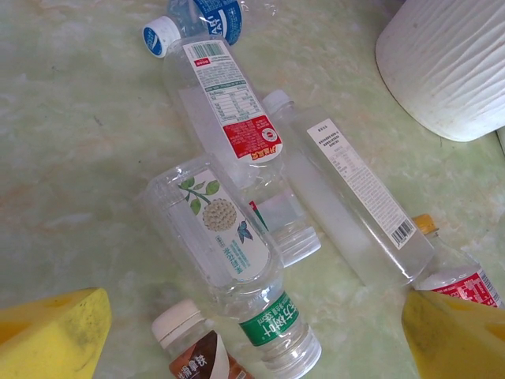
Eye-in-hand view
Considering the location of the orange cap at pixel (424, 223), what displacement along the camera's left/right, up/down and forward/back would the white label at pixel (365, 185) need to reach it?
2.7 in to the right, then 1.4 in down, then 1.3 in forward.
Identify which of the bottle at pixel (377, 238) and the ribbed cream bin at pixel (440, 49) is closer to the gripper's fingertips.
The bottle.
